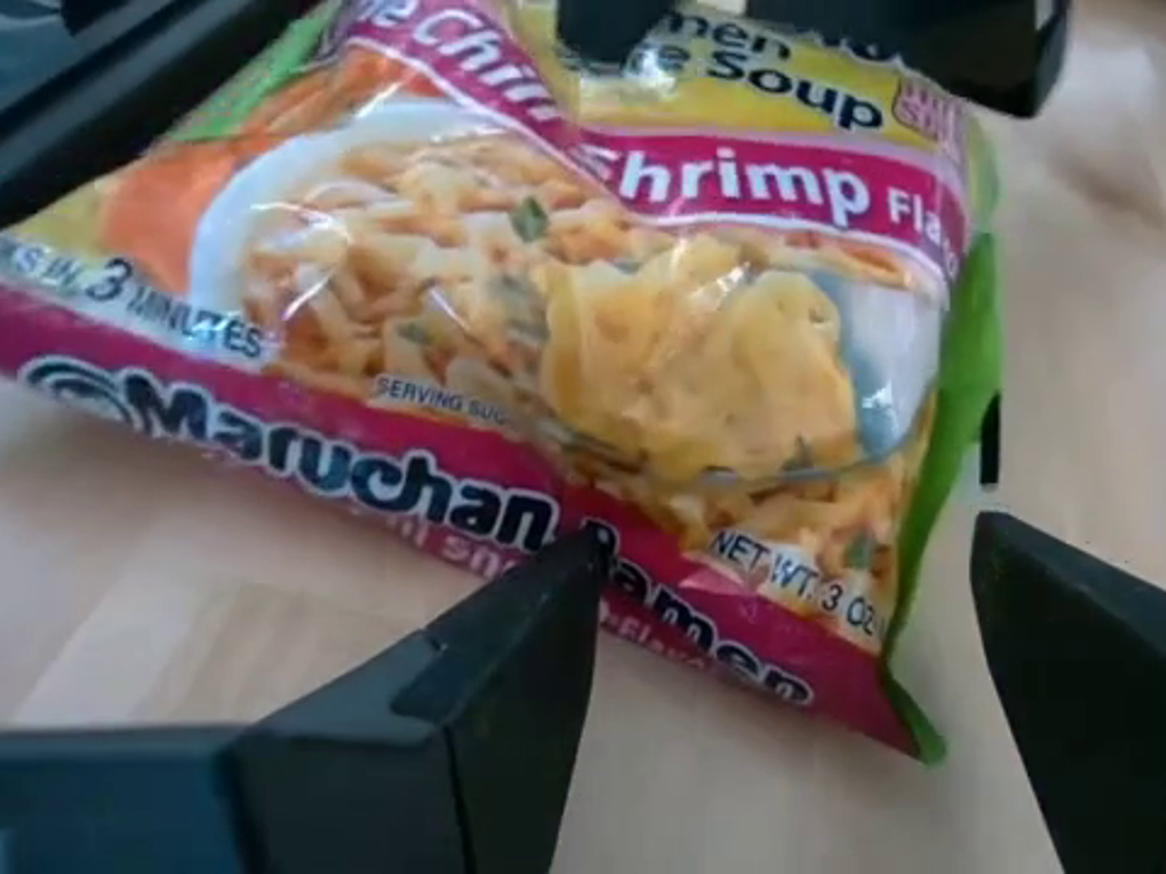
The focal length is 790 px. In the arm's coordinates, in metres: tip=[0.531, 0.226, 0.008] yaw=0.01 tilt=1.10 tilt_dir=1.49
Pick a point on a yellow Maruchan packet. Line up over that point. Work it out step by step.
Yellow Maruchan packet: at (528, 292)
Spot straight below the gripper: (771, 568)
Gap right in the picture ≈ -0.037 m
Gap up in the picture ≈ 0.019 m
Picture right, in the arm's axes = (cos(yaw), sin(yaw)) = (cos(0.01), sin(0.01)) = (1.000, 0.010)
Picture up, in the arm's axes = (-sin(yaw), cos(yaw)) = (-0.010, 1.000)
Move = gap right · picture right + gap up · picture up = -0.037 · (1.000, 0.010) + 0.019 · (-0.010, 1.000) = (-0.037, 0.019) m
Goal = tip + move = (0.531, 0.226) + (-0.037, 0.019) = (0.494, 0.245) m
Distance to move = √((-0.037)² + 0.019²) = 0.042 m
Already lined up (within 0.02 m)? 0.042 ≥ 0.02, so no
